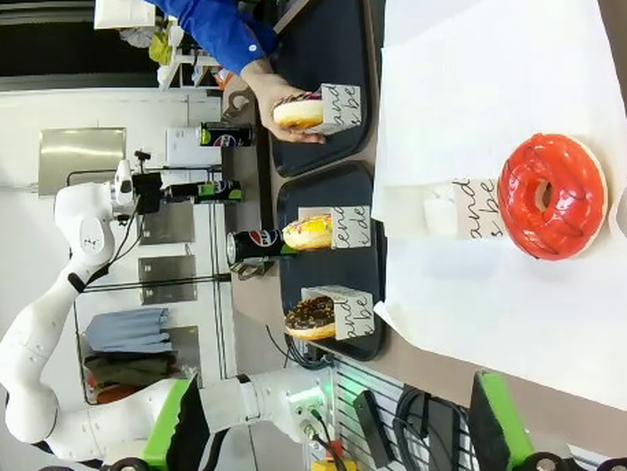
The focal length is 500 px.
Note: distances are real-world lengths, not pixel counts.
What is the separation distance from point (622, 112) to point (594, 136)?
0.100 ft

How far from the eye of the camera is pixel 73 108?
4384 mm

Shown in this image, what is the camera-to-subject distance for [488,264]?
0.42m

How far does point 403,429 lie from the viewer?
2.690ft

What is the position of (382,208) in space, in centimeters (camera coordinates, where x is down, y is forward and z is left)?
(-2.9, 52.3, -7.3)

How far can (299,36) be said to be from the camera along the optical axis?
0.79 metres

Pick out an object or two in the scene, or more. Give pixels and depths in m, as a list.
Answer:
- red glazed donut [552,196]: 0.320 m
- white paper sheet [501,114]: 0.394 m

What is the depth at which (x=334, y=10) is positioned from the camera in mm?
669

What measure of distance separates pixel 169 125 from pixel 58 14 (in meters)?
1.77

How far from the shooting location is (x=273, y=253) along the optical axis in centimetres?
82.0

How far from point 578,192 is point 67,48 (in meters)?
5.25

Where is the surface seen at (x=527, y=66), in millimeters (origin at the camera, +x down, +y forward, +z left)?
(-138, 362, -173)

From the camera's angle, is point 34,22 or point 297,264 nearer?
point 297,264

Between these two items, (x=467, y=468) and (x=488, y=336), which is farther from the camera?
(x=467, y=468)

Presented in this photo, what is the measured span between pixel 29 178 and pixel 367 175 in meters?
4.57

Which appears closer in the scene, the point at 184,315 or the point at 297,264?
the point at 297,264

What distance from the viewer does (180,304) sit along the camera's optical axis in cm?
468.2

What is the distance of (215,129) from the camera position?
1.00 metres
